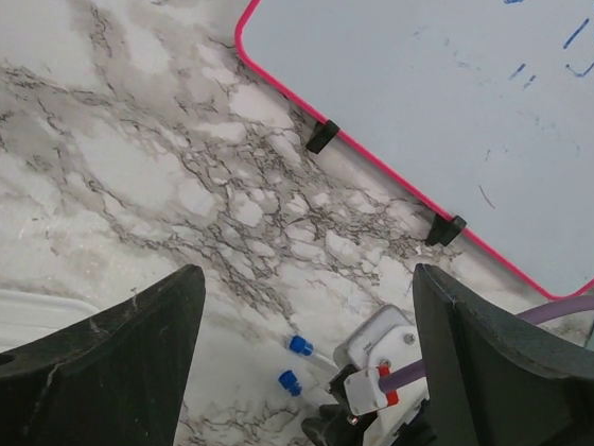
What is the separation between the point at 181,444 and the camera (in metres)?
0.345

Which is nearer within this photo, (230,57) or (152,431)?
(152,431)

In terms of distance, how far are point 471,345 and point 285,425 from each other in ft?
1.045

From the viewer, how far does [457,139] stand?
0.391 metres

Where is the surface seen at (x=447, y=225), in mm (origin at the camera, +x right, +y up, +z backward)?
(143, -2, -426)

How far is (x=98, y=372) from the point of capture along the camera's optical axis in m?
0.081

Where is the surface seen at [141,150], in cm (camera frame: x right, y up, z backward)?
(-12.0, 5.7, -36.7)

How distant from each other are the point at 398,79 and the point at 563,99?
13.9cm

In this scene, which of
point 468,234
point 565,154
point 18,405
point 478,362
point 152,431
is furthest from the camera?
point 468,234

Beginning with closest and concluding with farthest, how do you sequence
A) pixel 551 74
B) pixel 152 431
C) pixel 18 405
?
pixel 18 405
pixel 152 431
pixel 551 74

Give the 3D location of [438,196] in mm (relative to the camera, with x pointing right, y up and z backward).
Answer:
(132, 24, -418)

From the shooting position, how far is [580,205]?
0.403m

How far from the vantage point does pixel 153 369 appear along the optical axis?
10.5cm

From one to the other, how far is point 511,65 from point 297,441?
35.1 cm

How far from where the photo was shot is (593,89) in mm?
356

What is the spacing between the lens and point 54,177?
342 mm

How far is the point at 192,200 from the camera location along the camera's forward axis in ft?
1.229

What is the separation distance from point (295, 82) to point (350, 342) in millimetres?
237

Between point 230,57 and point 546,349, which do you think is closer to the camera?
point 546,349

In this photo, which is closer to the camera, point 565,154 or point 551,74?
point 551,74

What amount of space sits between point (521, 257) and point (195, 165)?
318mm

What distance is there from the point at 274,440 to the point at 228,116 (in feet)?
0.878

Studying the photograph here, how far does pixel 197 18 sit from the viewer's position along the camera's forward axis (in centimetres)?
40.0
